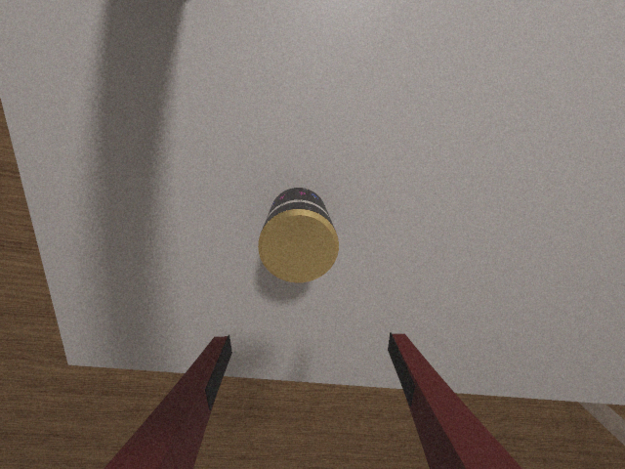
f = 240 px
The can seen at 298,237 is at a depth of 20.9 cm.
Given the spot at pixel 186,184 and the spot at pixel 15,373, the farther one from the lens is the spot at pixel 15,373.
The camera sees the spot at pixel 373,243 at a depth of 33.8 cm.
